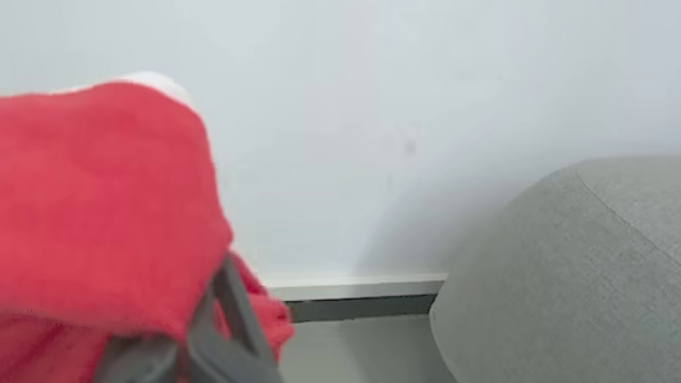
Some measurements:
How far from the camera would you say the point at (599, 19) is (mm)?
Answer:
Roughly 696 mm.
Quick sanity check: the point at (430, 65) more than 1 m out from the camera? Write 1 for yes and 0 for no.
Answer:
0
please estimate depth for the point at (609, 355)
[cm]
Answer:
Roughly 51.6 cm.
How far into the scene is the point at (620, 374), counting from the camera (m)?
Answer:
Roughly 0.506 m.
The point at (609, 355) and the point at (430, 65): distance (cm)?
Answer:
Roughly 29.4 cm.
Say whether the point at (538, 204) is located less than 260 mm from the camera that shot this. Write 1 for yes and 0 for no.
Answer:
0
